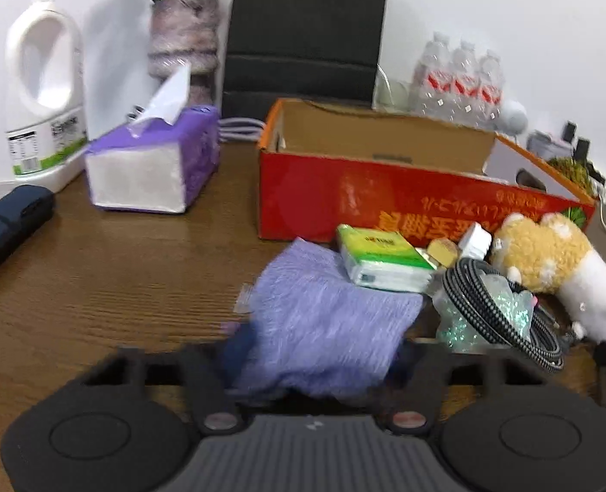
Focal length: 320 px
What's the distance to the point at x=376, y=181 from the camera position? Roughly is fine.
Roughly 0.22m from the viewpoint.

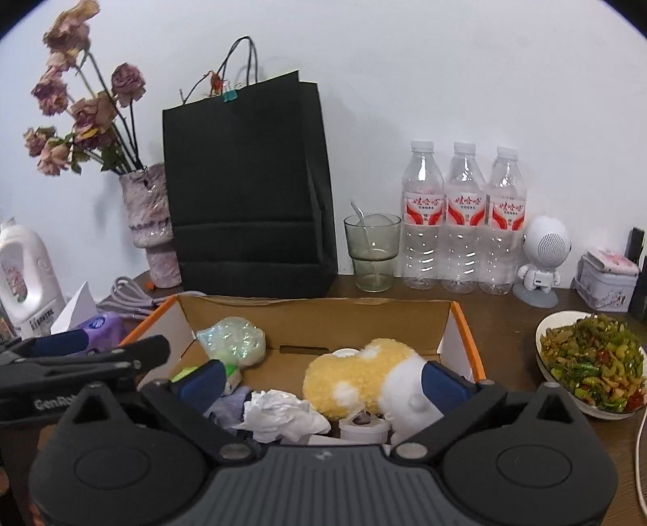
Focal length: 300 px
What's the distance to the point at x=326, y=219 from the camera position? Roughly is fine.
Roughly 0.44m from the viewpoint.

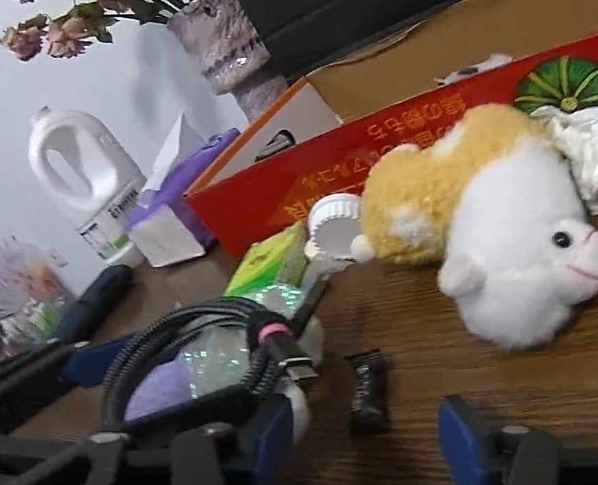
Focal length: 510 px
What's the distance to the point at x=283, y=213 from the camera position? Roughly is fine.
Roughly 0.36m from the viewpoint.

